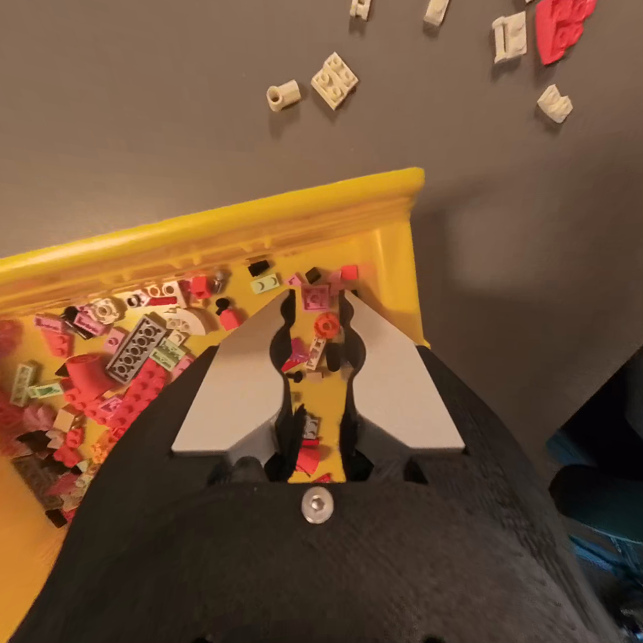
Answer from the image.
Prompt: What's the camera depth reading for pixel (x=462, y=431)? Answer in cm. Format: JSON
Response: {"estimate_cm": 6.8}

Prompt: Which one's nearer, pixel (x=632, y=497) or pixel (x=131, y=360)? Format: JSON
Response: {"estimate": "pixel (x=131, y=360)"}

Prompt: How much farther into the scene does pixel (x=100, y=362) lie than pixel (x=335, y=10)? Answer in cm. Format: JSON
Response: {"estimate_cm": 4.1}

